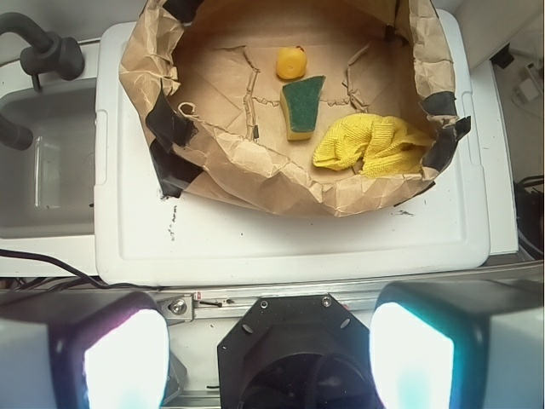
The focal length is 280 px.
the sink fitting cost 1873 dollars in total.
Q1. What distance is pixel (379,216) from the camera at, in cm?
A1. 30.2 cm

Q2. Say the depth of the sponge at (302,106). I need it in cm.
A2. 28.4 cm

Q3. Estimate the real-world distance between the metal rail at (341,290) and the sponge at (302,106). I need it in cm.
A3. 19.6 cm

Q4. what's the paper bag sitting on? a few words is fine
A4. a white plastic surface

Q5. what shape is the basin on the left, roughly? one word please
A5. rectangular

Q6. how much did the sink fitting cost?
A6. 1873 dollars

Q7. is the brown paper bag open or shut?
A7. the paper bag is open at the top.

